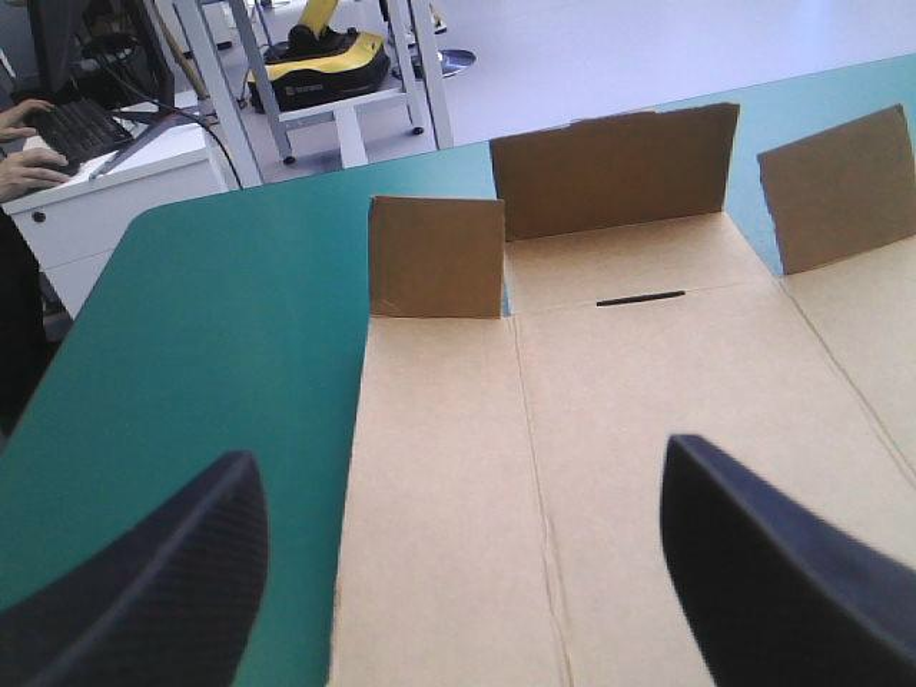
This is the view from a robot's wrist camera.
the board near (573, 428) approach depth from the gripper tips: 0.241 meters
L/R of the board near (573, 428) w.r.t. gripper: right
